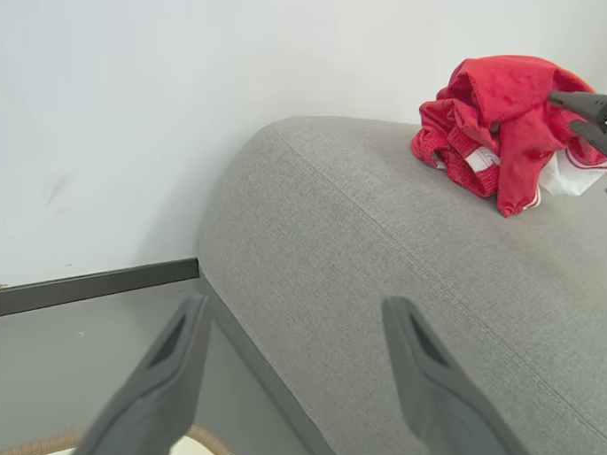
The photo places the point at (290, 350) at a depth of 18.7 in.
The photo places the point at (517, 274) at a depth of 15.1 in.
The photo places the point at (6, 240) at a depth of 19.2 in.
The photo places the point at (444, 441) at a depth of 2.8 in.
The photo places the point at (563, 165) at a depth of 18.0 in.
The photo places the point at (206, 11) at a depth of 17.9 in.
